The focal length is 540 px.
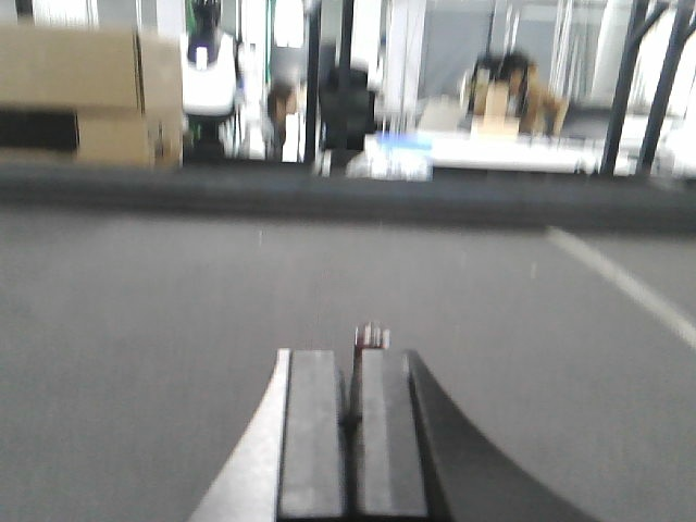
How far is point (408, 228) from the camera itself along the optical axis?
0.926 metres

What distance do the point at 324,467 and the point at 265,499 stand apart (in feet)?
0.033

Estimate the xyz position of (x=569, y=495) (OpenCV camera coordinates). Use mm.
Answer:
(139, 159, 343)

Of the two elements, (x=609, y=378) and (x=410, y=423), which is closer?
(x=410, y=423)

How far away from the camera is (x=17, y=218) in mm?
900

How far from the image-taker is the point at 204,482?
33.6 cm

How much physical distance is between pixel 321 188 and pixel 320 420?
0.845m

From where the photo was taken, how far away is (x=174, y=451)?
361 millimetres

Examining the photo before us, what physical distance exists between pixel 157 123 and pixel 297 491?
1011 mm

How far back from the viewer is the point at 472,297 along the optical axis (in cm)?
64.4

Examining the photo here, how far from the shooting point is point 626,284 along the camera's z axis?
2.320 ft

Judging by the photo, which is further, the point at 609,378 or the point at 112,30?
the point at 112,30

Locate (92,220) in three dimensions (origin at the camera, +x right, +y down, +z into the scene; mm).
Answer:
(-434, -41, 915)

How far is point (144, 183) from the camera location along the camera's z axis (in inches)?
34.69

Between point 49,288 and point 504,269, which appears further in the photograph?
point 504,269

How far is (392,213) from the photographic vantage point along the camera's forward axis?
946 mm

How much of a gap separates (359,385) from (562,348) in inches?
19.05

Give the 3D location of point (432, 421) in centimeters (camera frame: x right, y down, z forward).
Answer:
(1.4, 2.9, 8.9)

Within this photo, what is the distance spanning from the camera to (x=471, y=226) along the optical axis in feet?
3.121

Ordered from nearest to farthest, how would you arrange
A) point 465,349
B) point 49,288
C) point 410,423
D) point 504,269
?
point 410,423
point 465,349
point 49,288
point 504,269

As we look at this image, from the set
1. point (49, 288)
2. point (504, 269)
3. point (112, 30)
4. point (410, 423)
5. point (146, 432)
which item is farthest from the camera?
point (112, 30)

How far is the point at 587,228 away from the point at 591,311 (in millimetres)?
376

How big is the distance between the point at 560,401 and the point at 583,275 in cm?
33.6
